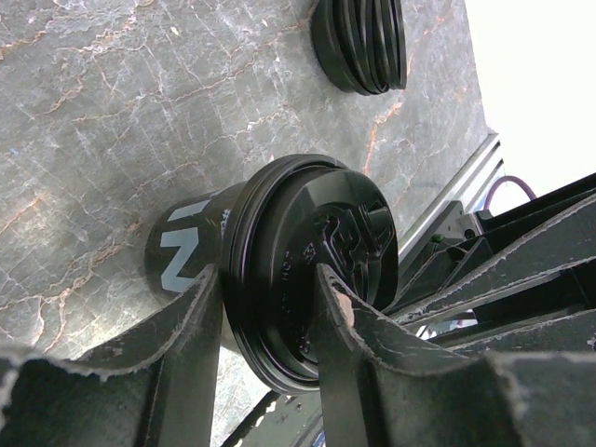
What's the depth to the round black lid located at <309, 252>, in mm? About 143 mm
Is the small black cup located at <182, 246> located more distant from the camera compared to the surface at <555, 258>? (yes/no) Yes
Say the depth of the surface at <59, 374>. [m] About 0.037 m
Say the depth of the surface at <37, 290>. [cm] About 16.4 cm
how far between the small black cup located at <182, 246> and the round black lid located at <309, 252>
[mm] About 58 mm
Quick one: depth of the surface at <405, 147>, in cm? About 41.3 cm
